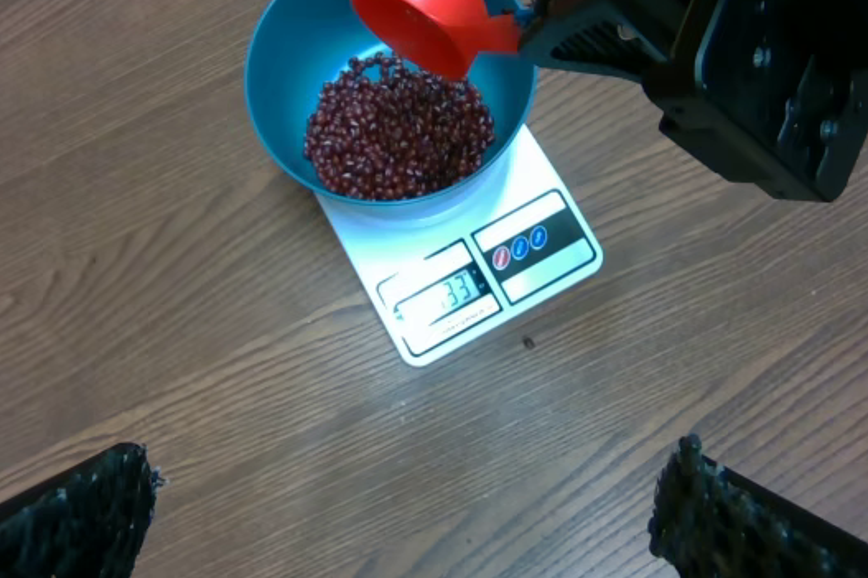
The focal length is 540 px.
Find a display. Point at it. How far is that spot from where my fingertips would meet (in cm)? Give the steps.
Where the fingertips would meet: at (409, 476), depth ≈ 9.5 cm
Display: at (447, 295), depth ≈ 36.0 cm
Forward = object depth − fingertip depth = 36.0 − 9.5 = 26.5 cm
Right of the fingertips ≈ 2.3 cm
Down from the fingertips ≈ -2.8 cm
Total distance = √(forward² + right² + down²) = √(26.5² + 2.3² + (-2.8)²) = 26.7 cm
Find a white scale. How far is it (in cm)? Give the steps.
Position in the image: (465, 257)
Edge pixels: (365, 284), (561, 181)
Apparent size = √((561 − 365)² + (284 − 181)²) = 221 px
Real size ≈ 15.2 cm
Distance from the camera = focal length × real size / apparent size = 540 × 15.2 / 221 = 37.1 cm
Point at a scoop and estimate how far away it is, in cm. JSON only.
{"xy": [432, 22], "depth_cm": 23.3}
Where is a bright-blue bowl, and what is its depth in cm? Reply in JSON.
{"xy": [310, 32], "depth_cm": 34.8}
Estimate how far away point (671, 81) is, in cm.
10.7
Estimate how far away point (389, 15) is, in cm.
25.2
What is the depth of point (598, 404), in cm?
35.6
